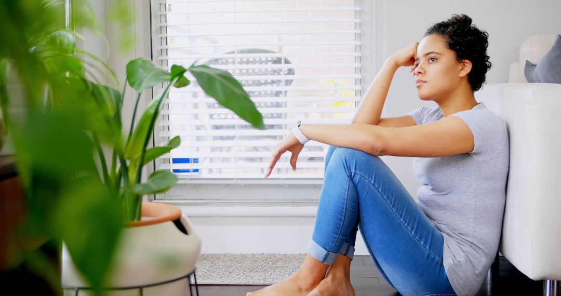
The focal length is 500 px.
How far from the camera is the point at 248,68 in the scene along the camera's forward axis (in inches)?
103

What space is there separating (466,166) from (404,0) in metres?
1.23

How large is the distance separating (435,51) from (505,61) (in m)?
1.03

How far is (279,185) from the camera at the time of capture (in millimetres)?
2756

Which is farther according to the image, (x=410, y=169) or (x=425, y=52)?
(x=410, y=169)

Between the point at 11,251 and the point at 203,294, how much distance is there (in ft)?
6.09

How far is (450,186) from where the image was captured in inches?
60.6

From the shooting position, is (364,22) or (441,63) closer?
(441,63)

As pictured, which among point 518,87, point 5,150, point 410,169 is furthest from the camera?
point 410,169

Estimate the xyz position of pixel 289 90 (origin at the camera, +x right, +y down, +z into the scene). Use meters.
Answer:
(0.05, -0.31, 2.63)

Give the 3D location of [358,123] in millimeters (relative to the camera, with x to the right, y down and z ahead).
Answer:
(301, -95, 1916)

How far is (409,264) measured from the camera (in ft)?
4.88

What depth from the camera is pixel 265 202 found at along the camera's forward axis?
2.74 meters

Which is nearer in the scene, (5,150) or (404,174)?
(5,150)

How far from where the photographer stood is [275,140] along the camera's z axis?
267 centimetres

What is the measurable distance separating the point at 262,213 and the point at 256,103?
59 centimetres

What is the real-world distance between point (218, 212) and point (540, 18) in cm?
187

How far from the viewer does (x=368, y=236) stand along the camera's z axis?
1562 millimetres

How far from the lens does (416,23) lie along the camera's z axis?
244 cm

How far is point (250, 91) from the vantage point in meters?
2.69

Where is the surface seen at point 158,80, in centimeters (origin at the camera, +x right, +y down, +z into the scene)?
(-25, -14, 101)

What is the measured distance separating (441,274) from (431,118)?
60 centimetres

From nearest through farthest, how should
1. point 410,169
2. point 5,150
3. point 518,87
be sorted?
point 5,150, point 518,87, point 410,169
